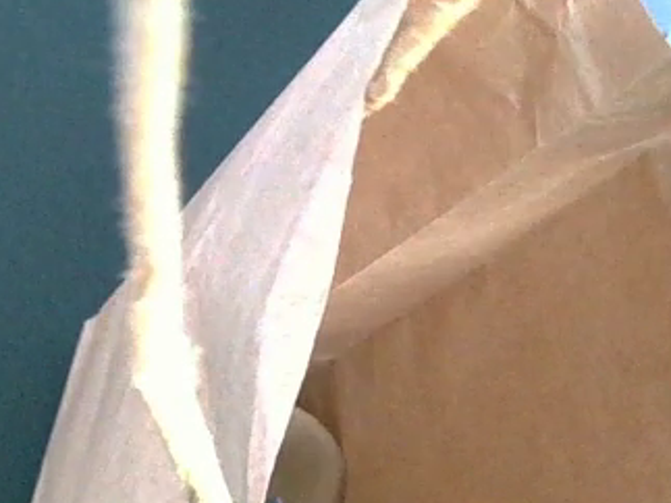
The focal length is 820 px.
Input: I'd like the distance from the camera to point (3,281).
Output: 410 millimeters.
Input: How much more depth does point (34,113) have than point (559,314)?
Output: 202 millimeters.
Input: Depth to point (574,479), please.
Output: 252 millimeters.
Input: What's the distance between point (67,65) and point (622,452)?
Output: 391 millimeters.
Input: What's the depth of point (622,452) in this frame?
Output: 240 millimeters.
